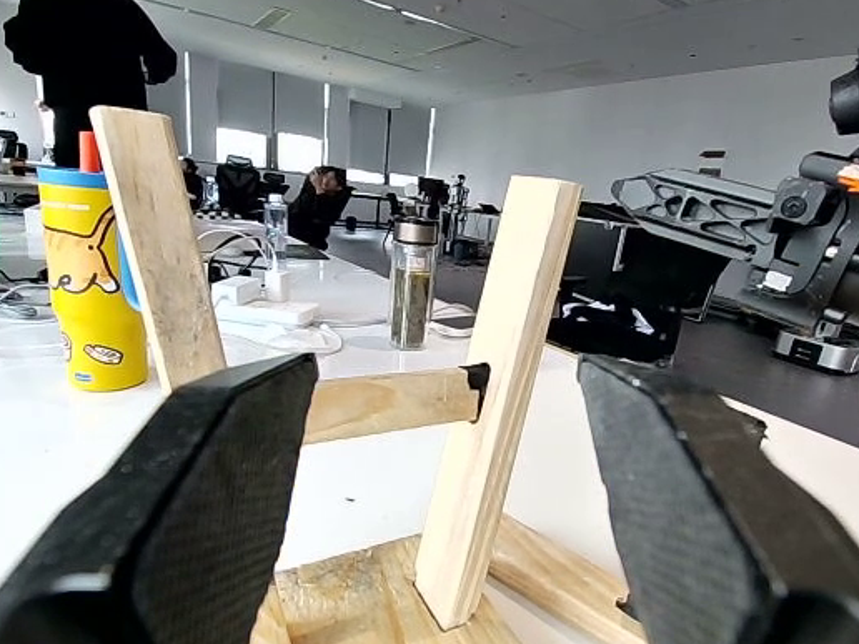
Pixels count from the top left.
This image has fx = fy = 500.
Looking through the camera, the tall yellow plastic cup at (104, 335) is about 48 centimeters away.
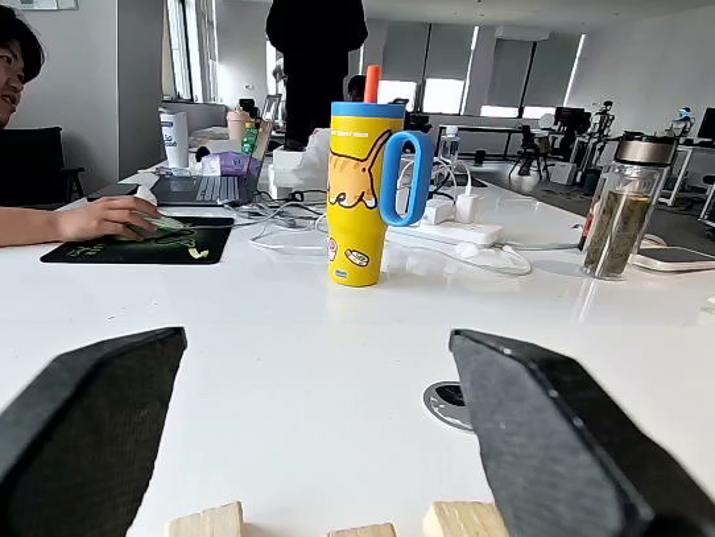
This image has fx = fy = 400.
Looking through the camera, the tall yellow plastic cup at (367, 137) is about 43 centimeters away.
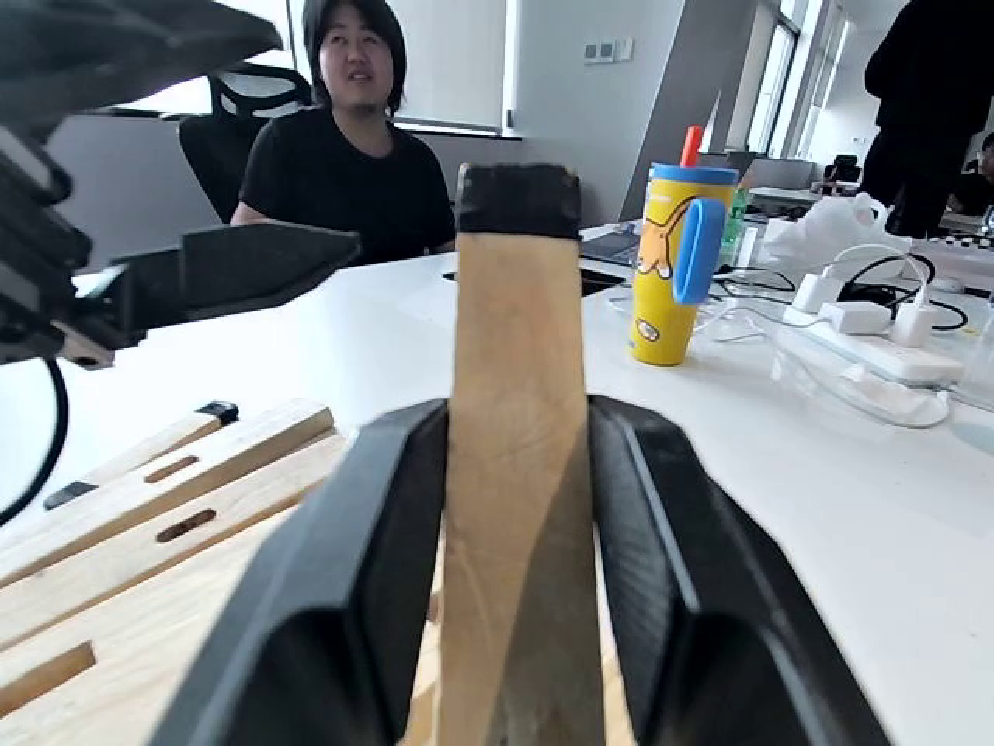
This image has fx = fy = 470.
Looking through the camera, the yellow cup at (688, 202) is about 46 centimeters away.
